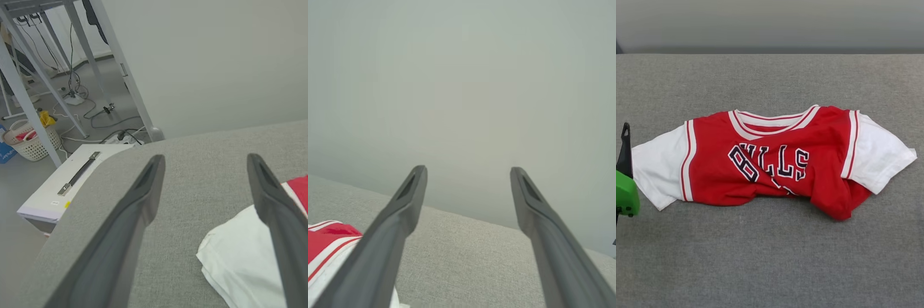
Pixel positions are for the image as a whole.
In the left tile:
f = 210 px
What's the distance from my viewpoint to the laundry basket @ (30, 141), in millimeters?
Approx. 1244 mm

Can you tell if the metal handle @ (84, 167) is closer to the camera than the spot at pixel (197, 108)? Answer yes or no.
No

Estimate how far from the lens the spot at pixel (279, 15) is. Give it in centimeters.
Approx. 38.3 cm

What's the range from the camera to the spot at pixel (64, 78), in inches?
Approx. 95.3 in

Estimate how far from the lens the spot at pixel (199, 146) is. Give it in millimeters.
Approx. 359 mm

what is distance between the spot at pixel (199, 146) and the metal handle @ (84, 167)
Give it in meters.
Approx. 0.534 m

